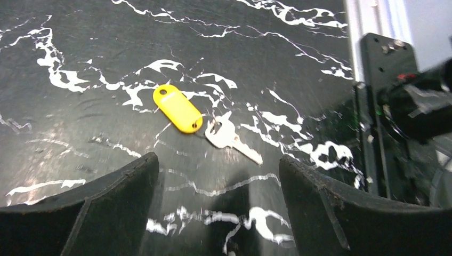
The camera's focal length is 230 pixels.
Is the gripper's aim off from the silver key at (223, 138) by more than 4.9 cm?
no
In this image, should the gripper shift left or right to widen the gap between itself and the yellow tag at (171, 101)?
right
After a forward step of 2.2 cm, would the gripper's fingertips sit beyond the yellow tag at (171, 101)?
no
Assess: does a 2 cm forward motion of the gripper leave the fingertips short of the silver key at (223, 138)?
yes
